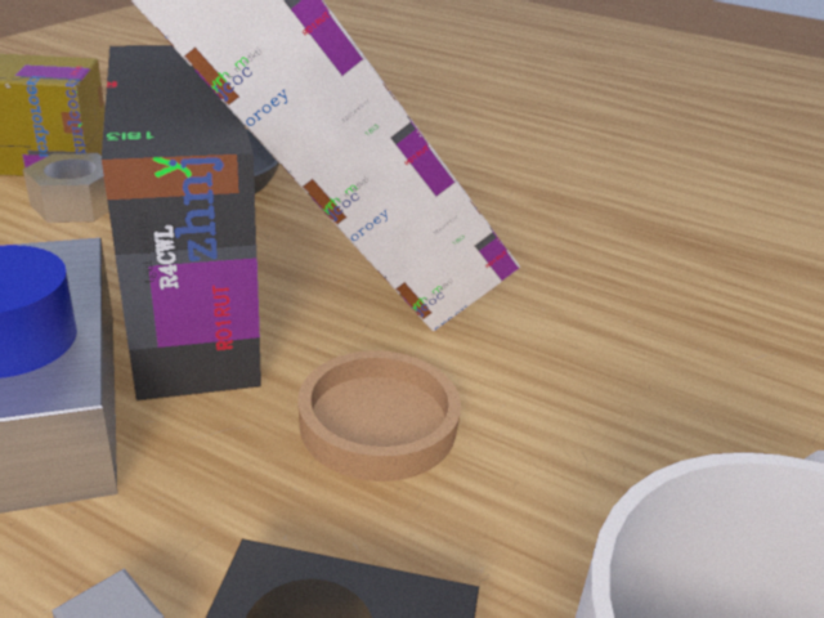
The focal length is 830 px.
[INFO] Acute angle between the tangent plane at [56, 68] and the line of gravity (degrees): 90 degrees
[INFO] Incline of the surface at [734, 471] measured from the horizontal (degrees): 90 degrees
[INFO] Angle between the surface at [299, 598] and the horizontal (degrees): 90 degrees
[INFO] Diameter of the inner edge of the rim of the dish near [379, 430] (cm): 5 cm
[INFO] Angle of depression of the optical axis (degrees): 33 degrees
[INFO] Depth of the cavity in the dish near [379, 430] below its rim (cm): 1 cm
